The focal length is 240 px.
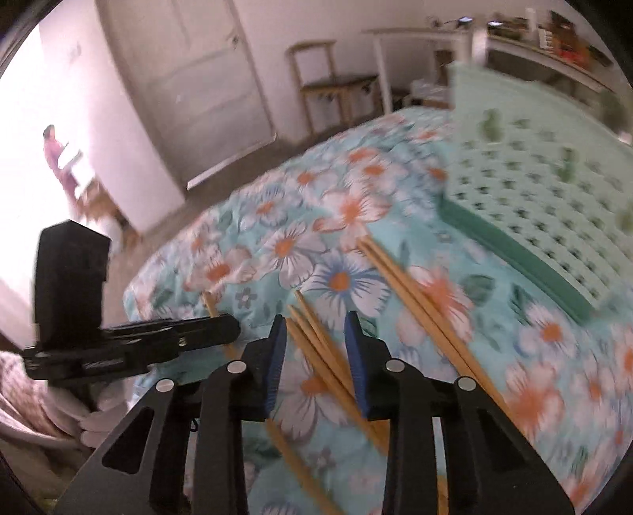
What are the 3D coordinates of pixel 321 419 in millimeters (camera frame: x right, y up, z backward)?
(5, -94, -125)

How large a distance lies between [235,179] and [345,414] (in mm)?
1555

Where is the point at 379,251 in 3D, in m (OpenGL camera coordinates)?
(0.052, 0.008, -0.187)

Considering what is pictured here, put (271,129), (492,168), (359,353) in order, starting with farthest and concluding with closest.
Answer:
(271,129) → (492,168) → (359,353)

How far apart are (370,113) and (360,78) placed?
2.071ft

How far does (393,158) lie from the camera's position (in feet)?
0.844

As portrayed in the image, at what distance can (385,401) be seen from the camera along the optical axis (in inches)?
2.58

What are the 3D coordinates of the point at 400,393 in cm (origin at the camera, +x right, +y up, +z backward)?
(2.6, -4.0, -6.3)

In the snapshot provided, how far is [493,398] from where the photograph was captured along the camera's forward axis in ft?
0.333

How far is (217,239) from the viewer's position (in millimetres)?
250

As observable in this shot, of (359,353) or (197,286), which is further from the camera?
(197,286)

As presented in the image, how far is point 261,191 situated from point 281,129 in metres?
1.617

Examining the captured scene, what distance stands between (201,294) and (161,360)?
0.101 m

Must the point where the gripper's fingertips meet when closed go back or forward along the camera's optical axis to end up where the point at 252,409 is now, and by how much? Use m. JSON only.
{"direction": "back", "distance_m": 0.066}

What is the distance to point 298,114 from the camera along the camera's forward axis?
4.803ft

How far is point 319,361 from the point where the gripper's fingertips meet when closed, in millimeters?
33

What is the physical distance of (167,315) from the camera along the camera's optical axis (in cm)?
20.3

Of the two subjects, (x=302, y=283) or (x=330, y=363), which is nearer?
(x=330, y=363)

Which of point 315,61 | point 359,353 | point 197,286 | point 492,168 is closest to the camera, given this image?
point 359,353

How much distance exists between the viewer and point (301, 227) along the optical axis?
0.227m

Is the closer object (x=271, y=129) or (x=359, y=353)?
(x=359, y=353)

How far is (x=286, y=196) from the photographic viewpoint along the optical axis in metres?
0.260

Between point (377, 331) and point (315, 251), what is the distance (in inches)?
3.40

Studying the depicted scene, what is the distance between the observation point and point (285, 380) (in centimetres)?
14.5

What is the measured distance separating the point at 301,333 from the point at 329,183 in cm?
15.8

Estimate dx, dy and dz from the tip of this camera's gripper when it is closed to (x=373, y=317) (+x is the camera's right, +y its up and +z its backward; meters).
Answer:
(0.040, -0.001, -0.031)

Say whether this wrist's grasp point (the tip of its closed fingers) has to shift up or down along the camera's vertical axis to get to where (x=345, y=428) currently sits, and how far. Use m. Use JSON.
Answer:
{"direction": "down", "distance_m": 0.061}
